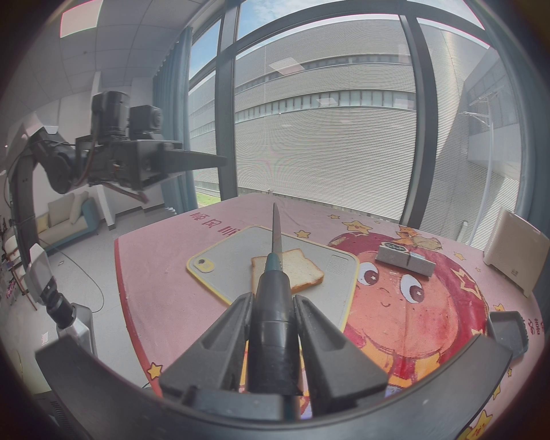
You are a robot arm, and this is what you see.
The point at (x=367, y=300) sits 6.6 in from the camera.
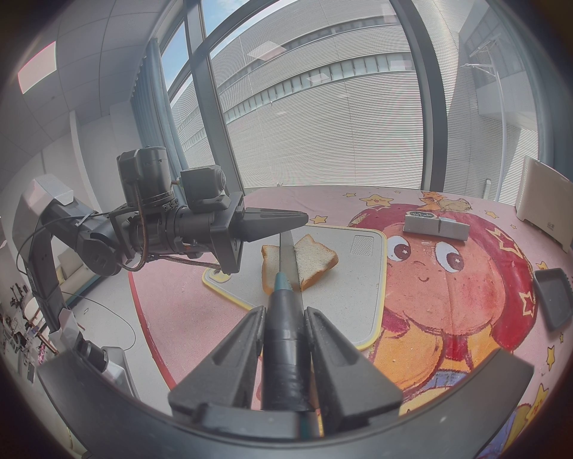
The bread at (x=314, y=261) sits 7.3 in from the camera.
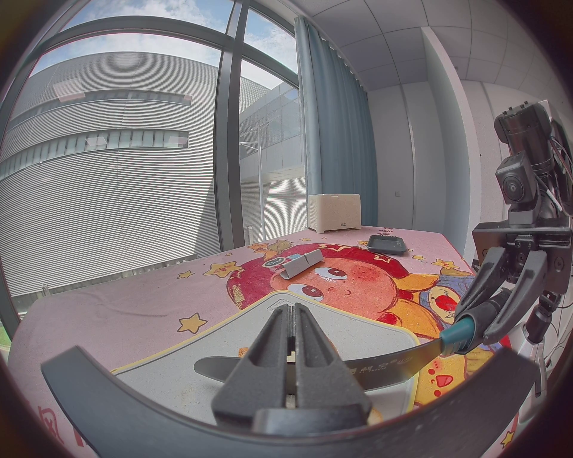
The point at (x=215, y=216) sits 32.9 in from the camera.
